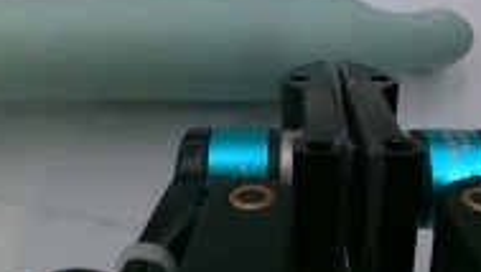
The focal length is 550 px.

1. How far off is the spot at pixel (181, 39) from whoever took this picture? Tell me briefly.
110 mm, roughly.
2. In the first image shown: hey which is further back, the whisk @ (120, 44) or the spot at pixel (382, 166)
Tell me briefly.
I'd go with the whisk @ (120, 44).
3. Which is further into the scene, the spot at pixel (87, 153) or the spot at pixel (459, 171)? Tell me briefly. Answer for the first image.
Probably the spot at pixel (87, 153).
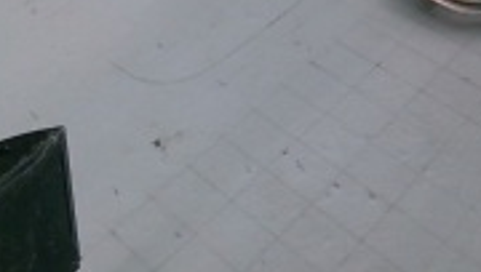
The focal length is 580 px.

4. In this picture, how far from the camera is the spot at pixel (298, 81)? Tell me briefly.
262 mm or so.
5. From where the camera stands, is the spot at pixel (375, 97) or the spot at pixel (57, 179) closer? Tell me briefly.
The spot at pixel (57, 179) sits closer.
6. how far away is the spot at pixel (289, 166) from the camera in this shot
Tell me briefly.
Depth: 233 mm.
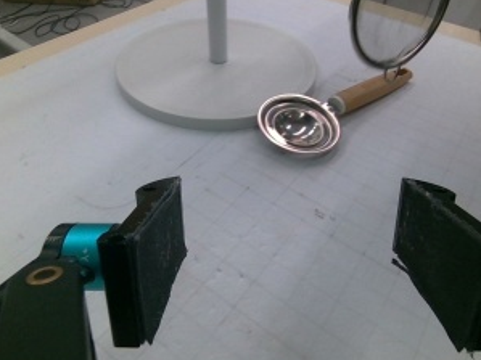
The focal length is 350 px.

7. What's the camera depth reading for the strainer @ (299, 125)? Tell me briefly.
Estimated at 300 mm.
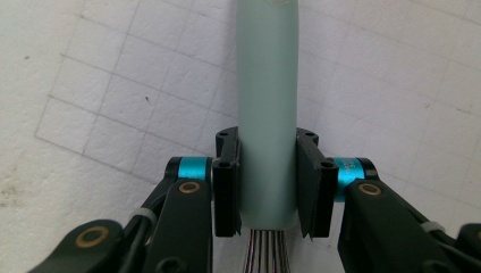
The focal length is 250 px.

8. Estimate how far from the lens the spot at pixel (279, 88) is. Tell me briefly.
It's roughly 79 mm from the lens.
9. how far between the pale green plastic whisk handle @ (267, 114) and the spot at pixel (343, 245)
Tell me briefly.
~45 mm
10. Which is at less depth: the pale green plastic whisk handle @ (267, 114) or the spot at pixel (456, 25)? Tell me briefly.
The pale green plastic whisk handle @ (267, 114).
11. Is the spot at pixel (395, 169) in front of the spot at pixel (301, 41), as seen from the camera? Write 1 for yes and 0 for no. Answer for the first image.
1
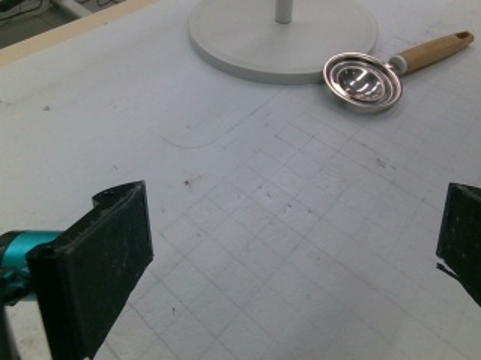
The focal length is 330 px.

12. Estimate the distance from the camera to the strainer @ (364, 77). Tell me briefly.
It's 293 mm away.
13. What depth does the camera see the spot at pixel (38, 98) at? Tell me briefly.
Somewhere near 301 mm.
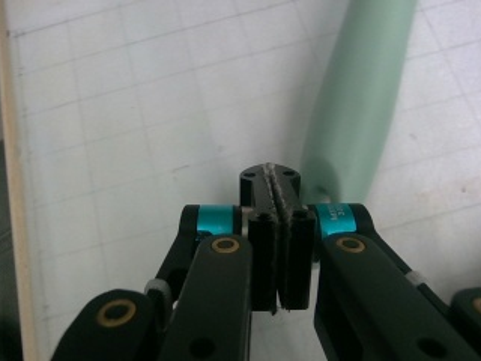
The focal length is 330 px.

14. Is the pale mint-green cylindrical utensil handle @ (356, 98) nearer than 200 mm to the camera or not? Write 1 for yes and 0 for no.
1
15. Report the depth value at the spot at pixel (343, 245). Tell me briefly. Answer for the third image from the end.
Approximately 72 mm.
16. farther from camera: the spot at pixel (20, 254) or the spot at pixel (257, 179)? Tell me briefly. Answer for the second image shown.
It would be the spot at pixel (257, 179).
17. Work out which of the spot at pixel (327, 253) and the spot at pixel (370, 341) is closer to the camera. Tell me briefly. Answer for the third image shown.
The spot at pixel (370, 341) is nearer.
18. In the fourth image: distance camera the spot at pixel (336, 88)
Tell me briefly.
Roughly 112 mm from the viewpoint.
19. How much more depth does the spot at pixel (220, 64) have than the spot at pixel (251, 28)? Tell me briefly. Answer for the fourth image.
by 33 mm
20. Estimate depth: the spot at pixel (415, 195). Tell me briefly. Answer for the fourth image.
112 mm or so.
